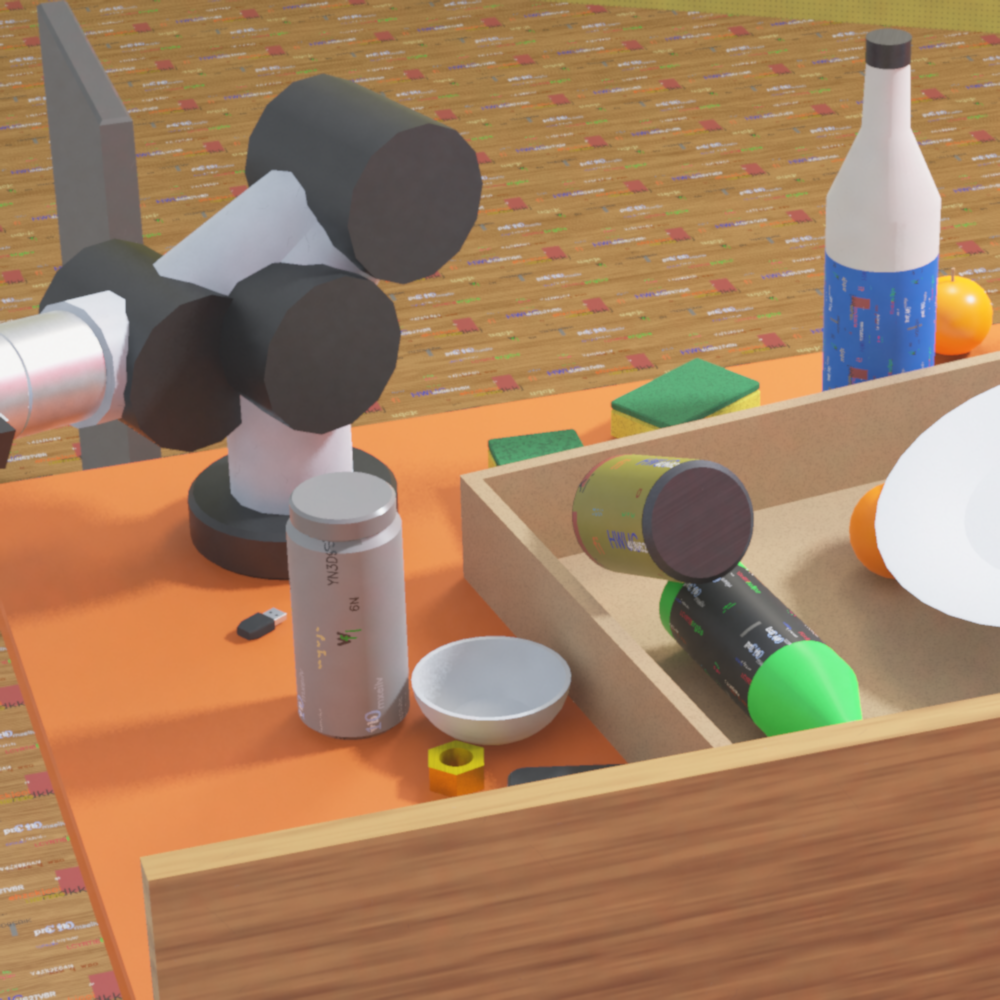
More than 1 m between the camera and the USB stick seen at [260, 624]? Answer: yes
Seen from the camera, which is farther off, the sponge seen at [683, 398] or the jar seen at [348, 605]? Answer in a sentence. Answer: Between the sponge seen at [683, 398] and the jar seen at [348, 605], the more distant from the lens is the sponge.
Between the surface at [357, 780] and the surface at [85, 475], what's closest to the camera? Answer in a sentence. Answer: Between the surface at [357, 780] and the surface at [85, 475], the lens is nearest to the surface at [357, 780].
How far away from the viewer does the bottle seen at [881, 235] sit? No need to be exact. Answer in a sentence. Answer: Relative to the camera, the bottle seen at [881, 235] sits at a depth of 2.1 m.
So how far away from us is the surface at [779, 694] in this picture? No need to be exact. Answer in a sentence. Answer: Relative to the camera, the surface at [779, 694] sits at a depth of 1.9 m.
